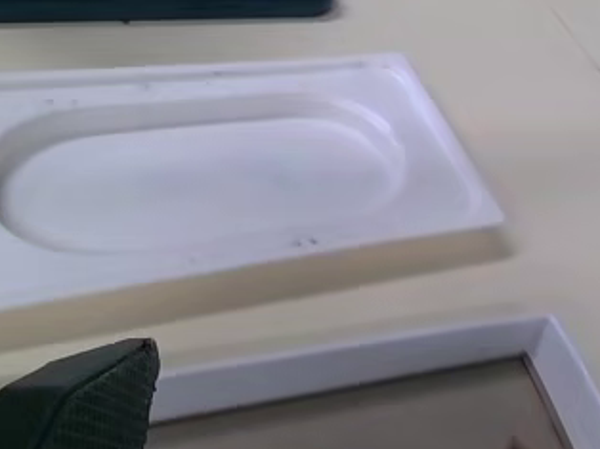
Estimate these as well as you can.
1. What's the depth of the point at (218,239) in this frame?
22.9 centimeters
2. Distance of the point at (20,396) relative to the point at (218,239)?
15.5 centimeters
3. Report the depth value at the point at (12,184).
23.5 centimeters
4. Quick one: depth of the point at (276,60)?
30.9 centimeters
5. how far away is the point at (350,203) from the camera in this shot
25.4 centimeters
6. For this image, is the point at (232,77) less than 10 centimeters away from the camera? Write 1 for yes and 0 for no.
0
